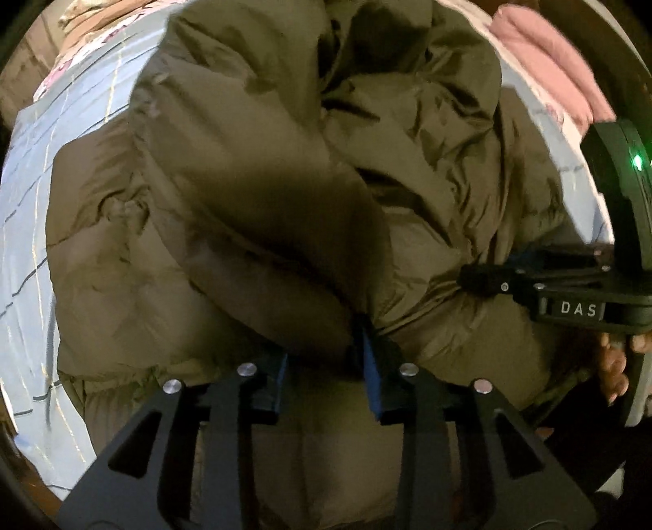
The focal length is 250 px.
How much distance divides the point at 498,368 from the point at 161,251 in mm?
243

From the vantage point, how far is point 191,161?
0.080m

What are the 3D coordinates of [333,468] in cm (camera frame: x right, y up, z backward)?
(0.4, -13.4, -11.8)

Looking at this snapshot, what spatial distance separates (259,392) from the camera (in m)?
0.073

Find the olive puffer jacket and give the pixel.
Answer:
[252, 195]

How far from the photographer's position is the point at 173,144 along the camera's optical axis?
78 mm

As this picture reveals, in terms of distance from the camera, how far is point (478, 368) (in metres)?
0.143

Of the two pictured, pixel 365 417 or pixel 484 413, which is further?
pixel 365 417

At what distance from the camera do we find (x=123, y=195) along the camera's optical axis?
0.120 metres

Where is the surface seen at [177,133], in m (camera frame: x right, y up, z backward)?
(-0.058, 0.049, -0.076)

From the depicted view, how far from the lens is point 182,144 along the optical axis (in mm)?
78

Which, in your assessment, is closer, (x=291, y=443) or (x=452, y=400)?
(x=452, y=400)

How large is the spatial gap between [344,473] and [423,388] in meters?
0.111

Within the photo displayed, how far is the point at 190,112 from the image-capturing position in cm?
7.4

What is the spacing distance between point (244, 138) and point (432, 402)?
108 mm

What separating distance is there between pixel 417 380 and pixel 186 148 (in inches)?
4.62

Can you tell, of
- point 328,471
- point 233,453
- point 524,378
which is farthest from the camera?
point 524,378

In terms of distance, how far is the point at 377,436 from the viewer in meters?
0.130

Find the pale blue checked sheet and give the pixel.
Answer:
(28, 211)
